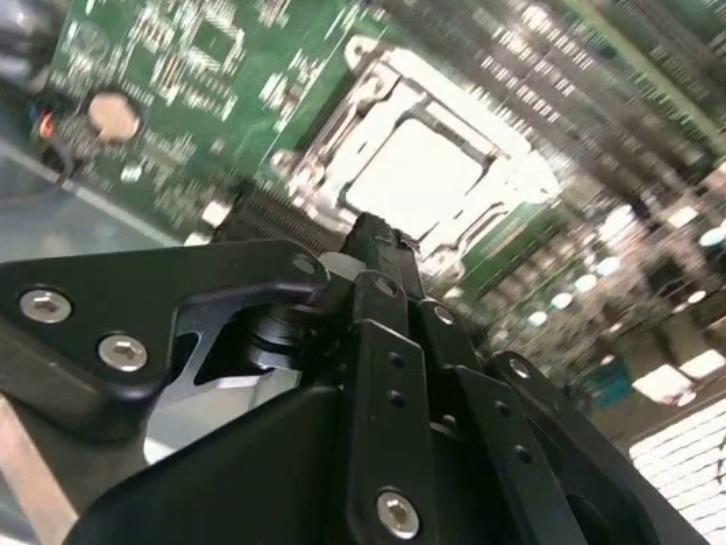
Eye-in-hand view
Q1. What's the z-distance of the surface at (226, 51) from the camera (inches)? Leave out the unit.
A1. 7.9

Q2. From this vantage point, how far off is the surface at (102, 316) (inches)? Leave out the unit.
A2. 2.8

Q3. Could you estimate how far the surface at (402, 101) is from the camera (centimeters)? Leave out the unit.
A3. 20.1

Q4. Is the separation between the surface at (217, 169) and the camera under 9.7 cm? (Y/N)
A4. N

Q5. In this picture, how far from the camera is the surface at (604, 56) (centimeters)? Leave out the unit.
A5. 19.0

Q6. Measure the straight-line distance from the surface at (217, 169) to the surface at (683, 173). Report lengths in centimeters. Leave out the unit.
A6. 18.7

